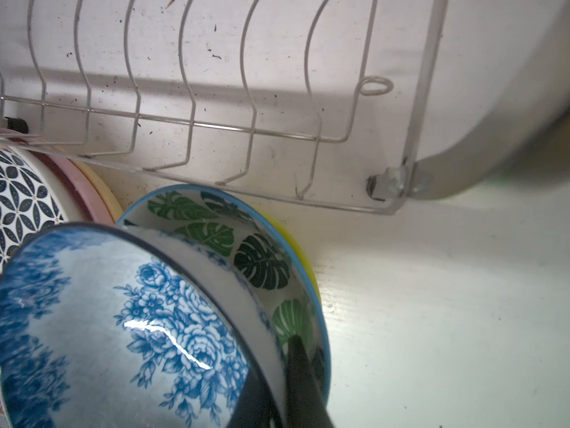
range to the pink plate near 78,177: 6.1 in.
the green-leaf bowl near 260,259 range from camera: 5.4 in.
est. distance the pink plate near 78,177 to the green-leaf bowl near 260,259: 5.2 in.
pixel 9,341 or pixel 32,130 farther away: Pixel 32,130.
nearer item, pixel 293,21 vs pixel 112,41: Pixel 293,21.
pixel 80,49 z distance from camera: 7.2 in.
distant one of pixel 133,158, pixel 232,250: Pixel 133,158.
